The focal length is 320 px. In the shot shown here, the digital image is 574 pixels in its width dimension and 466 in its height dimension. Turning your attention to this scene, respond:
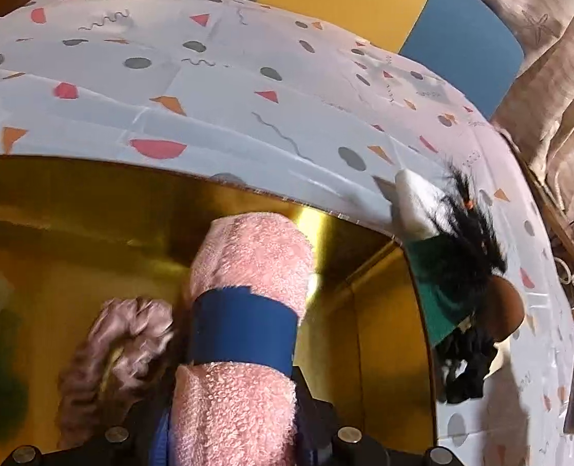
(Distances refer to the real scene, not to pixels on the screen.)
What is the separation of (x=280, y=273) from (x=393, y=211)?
0.619ft

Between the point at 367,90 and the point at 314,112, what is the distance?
244mm

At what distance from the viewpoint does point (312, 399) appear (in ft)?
0.301

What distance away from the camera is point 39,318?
0.108m

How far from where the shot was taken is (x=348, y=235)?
155 millimetres

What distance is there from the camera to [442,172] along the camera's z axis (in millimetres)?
402

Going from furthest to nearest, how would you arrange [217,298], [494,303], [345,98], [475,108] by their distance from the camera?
[475,108] → [345,98] → [494,303] → [217,298]

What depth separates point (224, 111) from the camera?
0.819 feet

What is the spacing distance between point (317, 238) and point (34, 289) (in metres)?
0.142

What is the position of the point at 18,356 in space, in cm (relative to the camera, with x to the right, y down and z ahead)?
(-11.7, 5.0, 9.3)

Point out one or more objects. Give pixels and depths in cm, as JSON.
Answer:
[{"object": "mauve scrunchie", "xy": [120, 352], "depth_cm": 9.5}, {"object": "rolled pink towel", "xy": [244, 368], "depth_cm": 8.6}, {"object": "open gold box", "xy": [383, 342], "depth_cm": 15.1}]

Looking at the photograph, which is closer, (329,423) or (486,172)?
(329,423)

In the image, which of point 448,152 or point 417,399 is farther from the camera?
point 448,152

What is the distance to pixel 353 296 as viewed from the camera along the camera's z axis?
7.09 inches

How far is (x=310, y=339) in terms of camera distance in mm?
162

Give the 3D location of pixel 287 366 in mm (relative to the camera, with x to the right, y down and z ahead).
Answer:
(1, 43, 98)

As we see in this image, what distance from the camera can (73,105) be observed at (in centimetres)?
18.5

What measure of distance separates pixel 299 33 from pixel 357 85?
130mm
